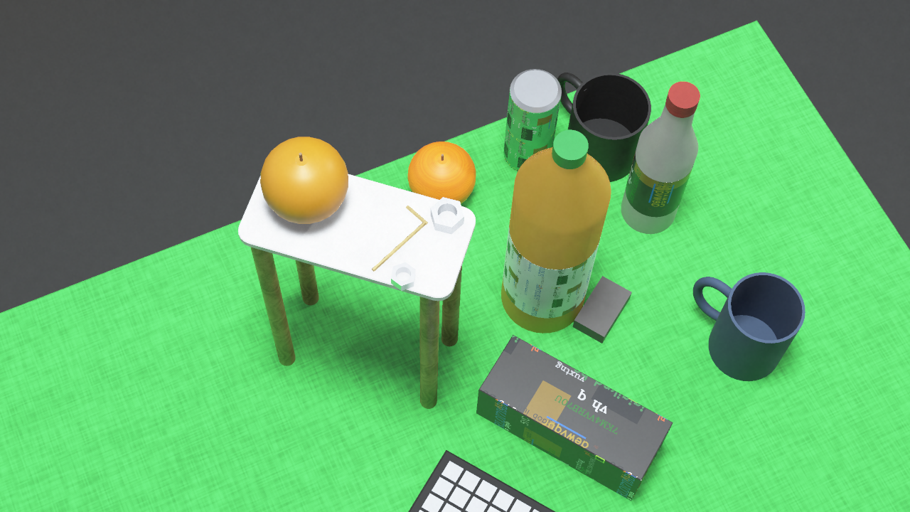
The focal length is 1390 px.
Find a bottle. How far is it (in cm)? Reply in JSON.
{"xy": [554, 234], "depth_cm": 124.3}
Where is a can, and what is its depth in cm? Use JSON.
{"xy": [531, 115], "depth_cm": 141.7}
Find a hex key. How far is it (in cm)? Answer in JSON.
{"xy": [404, 240], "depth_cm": 117.4}
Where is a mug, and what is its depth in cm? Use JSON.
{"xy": [608, 116], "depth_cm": 155.3}
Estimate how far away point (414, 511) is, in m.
1.347
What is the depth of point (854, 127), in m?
2.284
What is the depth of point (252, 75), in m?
2.304
